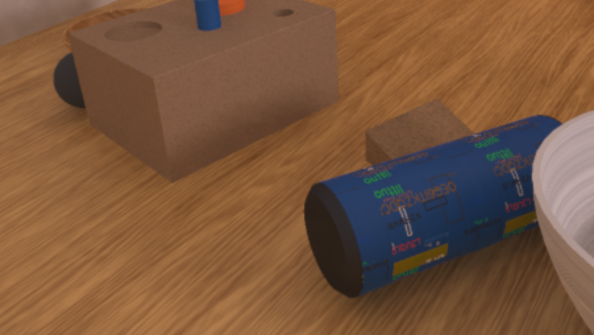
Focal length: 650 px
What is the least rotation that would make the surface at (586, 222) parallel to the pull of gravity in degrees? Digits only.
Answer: 29
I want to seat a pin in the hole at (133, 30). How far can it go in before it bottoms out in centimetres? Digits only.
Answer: 0.5
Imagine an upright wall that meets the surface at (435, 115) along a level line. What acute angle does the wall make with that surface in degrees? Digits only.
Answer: 67
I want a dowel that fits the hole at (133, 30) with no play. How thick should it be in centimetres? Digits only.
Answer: 3.7
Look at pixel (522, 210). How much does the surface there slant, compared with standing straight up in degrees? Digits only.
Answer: 6
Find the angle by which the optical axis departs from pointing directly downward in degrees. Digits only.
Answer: 57
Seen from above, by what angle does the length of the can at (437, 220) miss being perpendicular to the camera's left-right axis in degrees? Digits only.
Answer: 69
